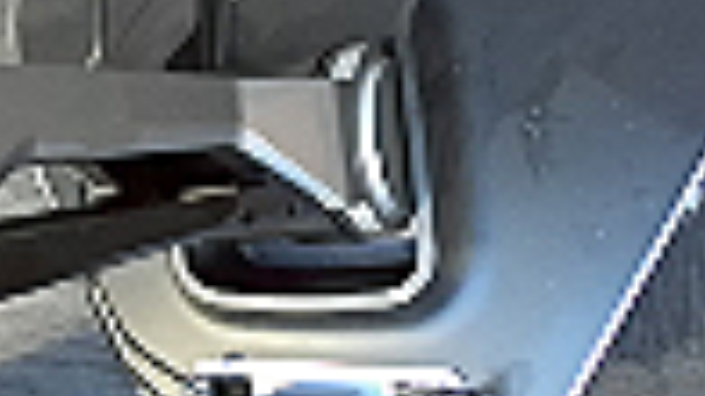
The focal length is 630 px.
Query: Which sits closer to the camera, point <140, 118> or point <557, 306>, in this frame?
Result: point <140, 118>
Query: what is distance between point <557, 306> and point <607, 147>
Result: 10.7 cm
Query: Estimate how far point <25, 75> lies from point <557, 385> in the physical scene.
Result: 35.6 cm
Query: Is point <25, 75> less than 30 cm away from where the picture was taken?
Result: yes
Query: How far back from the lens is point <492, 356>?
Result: 42.8 cm
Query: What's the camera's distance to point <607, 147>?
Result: 39.6 cm
